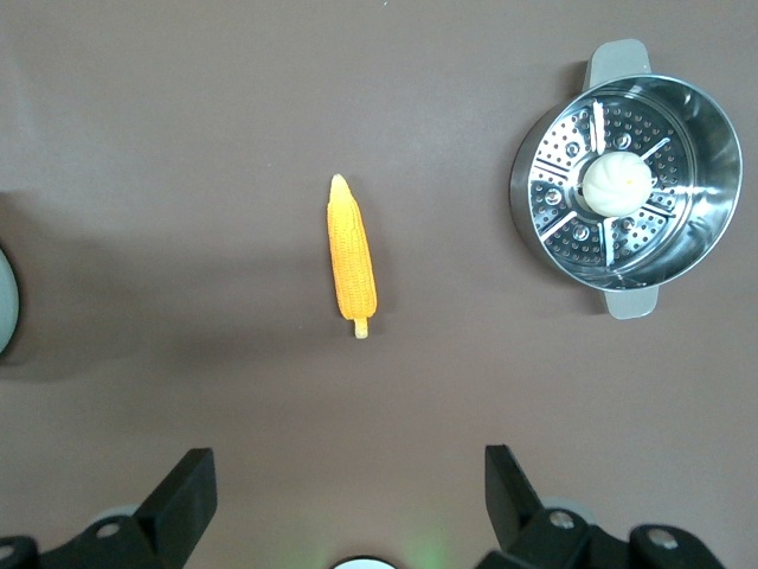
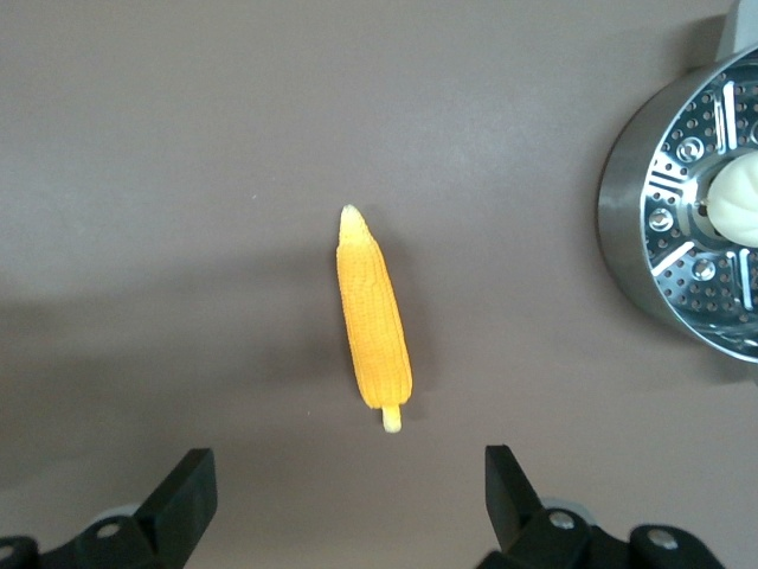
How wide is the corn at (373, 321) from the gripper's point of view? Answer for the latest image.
About 4.7 cm.

